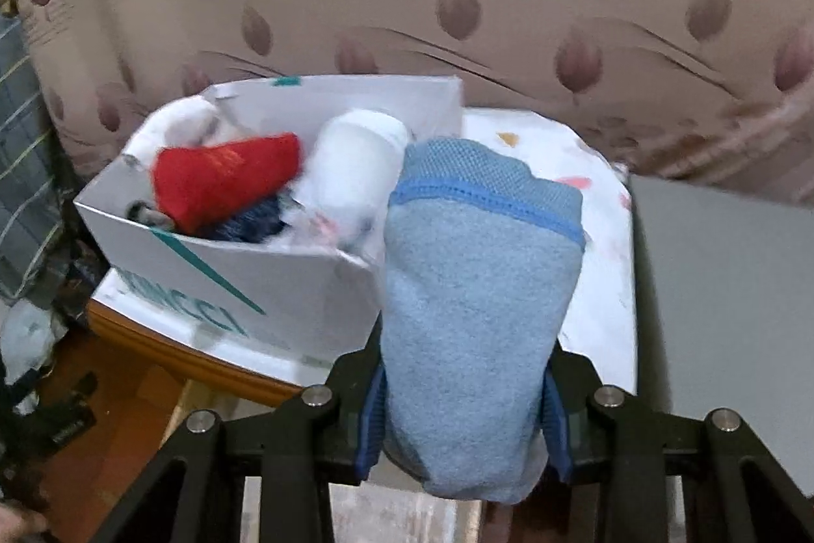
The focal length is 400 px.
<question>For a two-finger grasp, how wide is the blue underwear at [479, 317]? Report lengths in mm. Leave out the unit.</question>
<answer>43</answer>
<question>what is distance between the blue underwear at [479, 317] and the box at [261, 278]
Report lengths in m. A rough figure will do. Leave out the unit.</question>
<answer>0.16</answer>
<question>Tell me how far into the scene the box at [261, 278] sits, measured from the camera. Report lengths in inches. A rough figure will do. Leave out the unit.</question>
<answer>8</answer>
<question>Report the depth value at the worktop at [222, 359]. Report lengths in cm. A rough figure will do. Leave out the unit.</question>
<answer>25</answer>
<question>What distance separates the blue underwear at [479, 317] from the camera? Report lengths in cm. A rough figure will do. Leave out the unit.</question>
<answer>9</answer>
